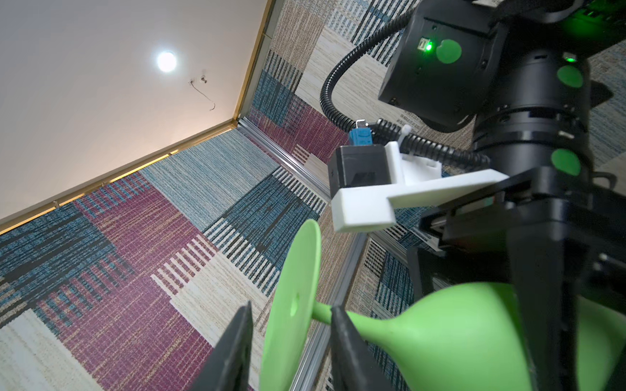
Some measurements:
The range from the camera to the spot at pixel (225, 282) is 53.0 cm.
The depth at the spot at pixel (446, 367) is 10.6 cm.
The straight-line distance between the spot at pixel (306, 172) and the spot at pixel (388, 129) is 73.4 cm.
Going straight from the spot at pixel (306, 93) to the spot at pixel (225, 282) covers 55.5 cm.
The estimated depth of the spot at pixel (359, 249) from the camera is 74.2 cm.
In the comparison between the spot at pixel (306, 172) and the spot at pixel (273, 334), the closer to the camera is the spot at pixel (273, 334).
Of the spot at pixel (306, 93) and the spot at pixel (388, 129), the one with the larger depth is the spot at pixel (306, 93).
